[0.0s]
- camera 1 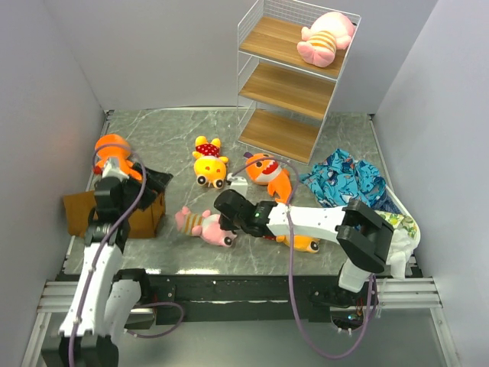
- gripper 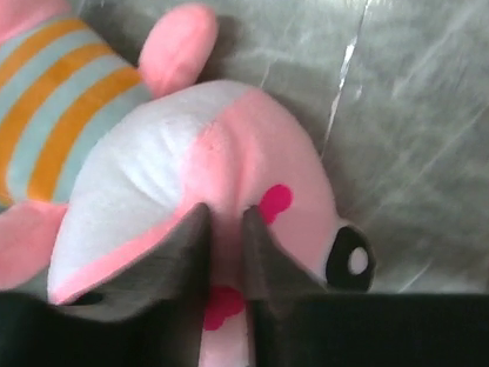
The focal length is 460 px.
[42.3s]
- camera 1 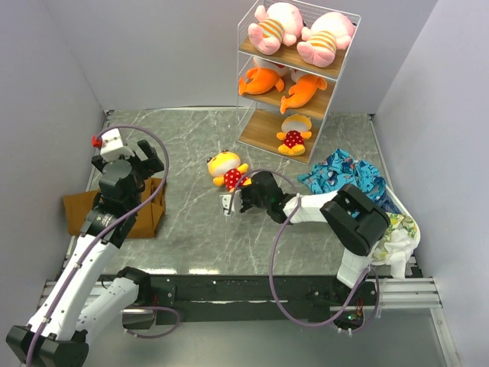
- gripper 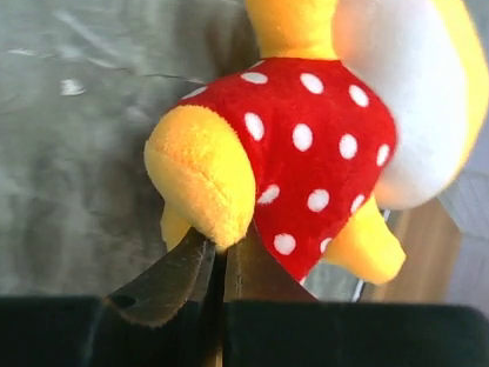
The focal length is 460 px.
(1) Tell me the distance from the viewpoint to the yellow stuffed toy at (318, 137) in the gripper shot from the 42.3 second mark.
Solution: Its depth is about 14.6 centimeters.
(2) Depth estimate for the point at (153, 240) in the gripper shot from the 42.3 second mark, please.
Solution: I'd estimate 18.8 centimeters.
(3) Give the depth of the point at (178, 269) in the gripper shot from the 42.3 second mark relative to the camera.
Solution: Its depth is about 9.2 centimeters.
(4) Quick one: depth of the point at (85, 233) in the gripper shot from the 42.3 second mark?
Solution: 16.4 centimeters or so.
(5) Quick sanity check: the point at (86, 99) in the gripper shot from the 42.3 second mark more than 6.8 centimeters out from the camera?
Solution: yes
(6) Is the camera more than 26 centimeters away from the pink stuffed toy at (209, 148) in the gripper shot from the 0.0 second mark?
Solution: no
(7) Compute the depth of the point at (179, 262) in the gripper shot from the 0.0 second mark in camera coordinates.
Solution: Somewhere near 9.7 centimeters.
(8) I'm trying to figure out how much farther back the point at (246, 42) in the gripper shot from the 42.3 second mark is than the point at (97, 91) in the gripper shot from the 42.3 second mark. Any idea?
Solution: 4.9 centimeters farther.
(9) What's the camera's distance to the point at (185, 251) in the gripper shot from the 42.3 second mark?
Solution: Roughly 10.3 centimeters.
